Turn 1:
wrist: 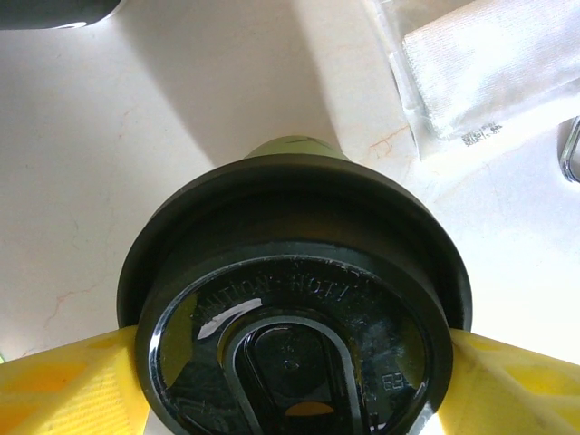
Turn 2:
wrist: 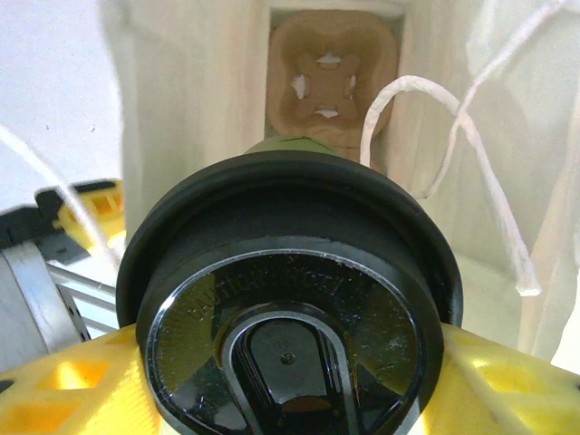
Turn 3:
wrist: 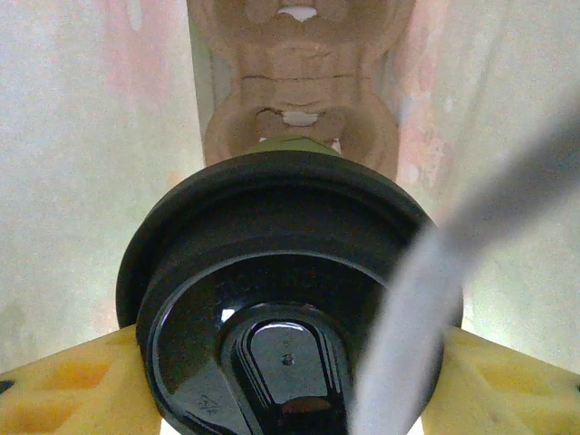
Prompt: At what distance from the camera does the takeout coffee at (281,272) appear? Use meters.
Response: 0.073

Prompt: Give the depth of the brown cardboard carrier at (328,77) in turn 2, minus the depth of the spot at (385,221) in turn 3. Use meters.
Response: 0.244

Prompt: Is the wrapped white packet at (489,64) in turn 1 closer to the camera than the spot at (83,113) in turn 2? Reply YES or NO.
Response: YES.

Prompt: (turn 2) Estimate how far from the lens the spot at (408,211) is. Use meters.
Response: 0.081

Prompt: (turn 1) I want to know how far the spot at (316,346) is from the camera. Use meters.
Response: 0.081

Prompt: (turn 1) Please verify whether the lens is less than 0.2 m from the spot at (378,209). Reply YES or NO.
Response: YES.

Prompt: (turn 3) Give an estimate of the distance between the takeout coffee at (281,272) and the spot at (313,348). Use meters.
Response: 0.021

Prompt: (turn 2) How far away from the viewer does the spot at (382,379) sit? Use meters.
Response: 0.080

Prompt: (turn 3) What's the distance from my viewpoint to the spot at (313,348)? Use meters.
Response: 0.080

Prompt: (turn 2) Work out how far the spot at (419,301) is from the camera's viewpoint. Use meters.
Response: 0.071

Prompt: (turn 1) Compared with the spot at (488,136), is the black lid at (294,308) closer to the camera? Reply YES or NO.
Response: YES.

